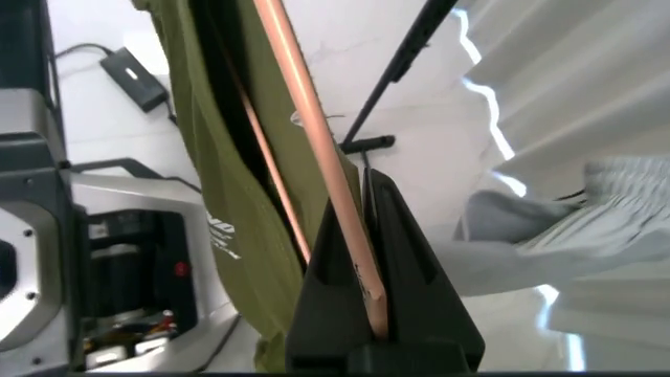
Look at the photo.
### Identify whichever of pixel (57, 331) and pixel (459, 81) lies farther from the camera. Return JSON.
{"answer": "pixel (459, 81)"}

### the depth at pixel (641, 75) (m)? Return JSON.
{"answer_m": 0.89}

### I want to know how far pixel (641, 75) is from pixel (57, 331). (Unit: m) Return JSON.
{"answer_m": 1.30}

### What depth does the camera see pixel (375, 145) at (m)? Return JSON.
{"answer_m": 1.25}

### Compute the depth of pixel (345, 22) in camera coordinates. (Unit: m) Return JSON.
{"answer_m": 1.39}

